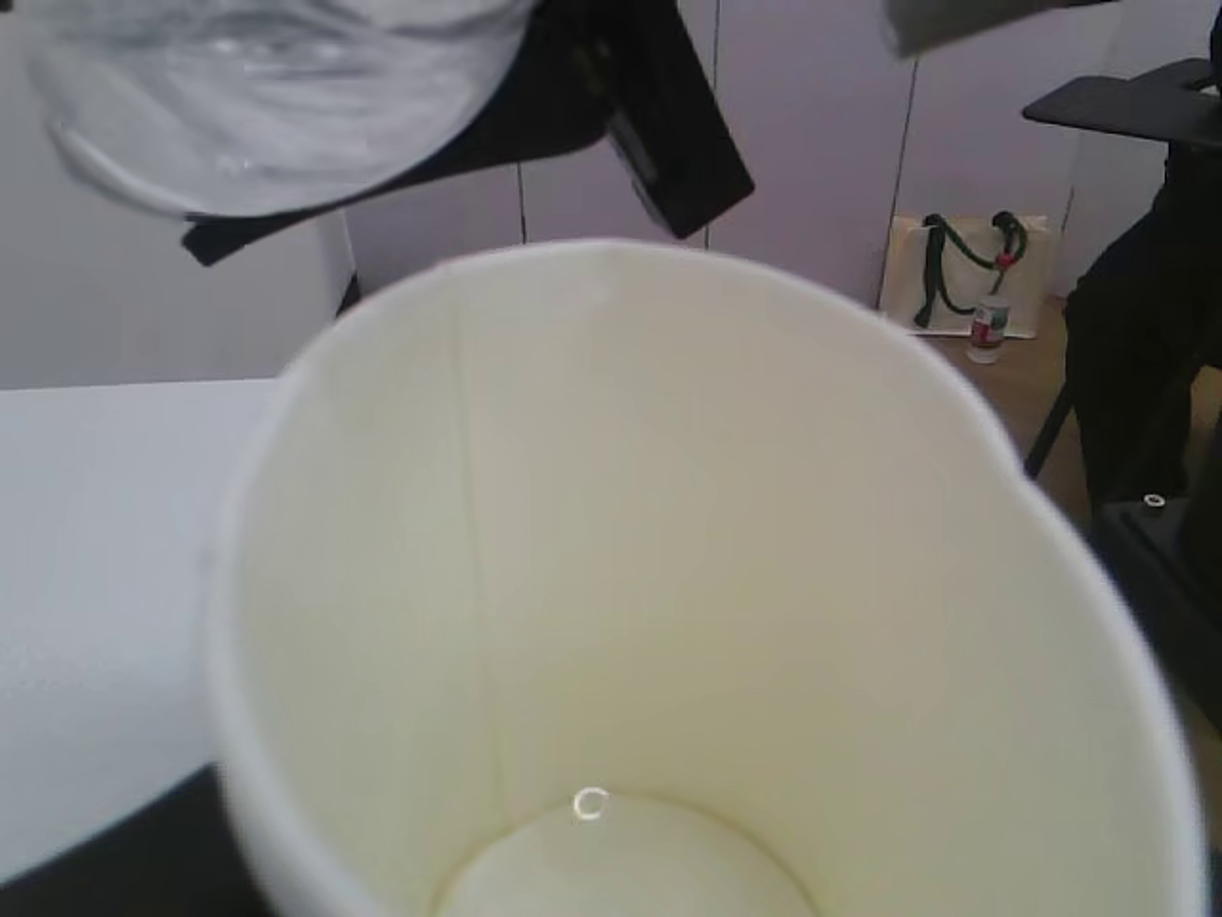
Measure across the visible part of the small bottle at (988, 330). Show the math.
True size ≈ 14.4 cm
Edges: (982, 364), (995, 296)
Size in pixels = sqrt((995 - 982)^2 + (364 - 296)^2) = 69 px
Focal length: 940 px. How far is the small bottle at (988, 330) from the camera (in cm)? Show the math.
Distance from the camera = focal length * true size / size in pixels = 940 * 14.4 / 69 = 196.2 cm
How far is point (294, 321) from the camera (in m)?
1.601
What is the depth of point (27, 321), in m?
0.852
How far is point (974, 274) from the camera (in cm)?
200.0
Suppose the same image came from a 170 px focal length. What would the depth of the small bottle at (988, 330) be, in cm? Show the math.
Distance from the camera = focal length * true size / size in pixels = 170 * 14.4 / 69 = 35.5 cm
